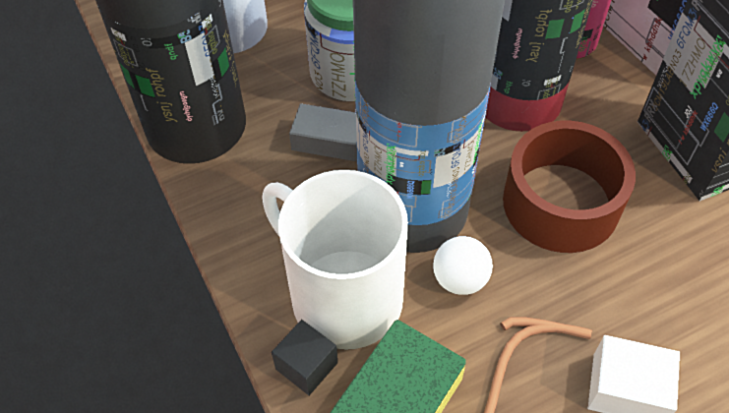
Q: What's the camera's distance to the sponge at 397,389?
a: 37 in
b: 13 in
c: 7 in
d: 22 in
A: d
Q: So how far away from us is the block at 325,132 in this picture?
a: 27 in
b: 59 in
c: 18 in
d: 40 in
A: a
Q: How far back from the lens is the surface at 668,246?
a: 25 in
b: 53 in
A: a
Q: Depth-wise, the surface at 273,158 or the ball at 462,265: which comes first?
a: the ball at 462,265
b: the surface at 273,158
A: a
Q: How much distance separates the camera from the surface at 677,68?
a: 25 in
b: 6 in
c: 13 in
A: a
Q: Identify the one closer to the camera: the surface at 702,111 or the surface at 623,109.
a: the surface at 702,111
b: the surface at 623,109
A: a
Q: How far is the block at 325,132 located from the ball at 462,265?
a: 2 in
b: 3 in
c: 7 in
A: c
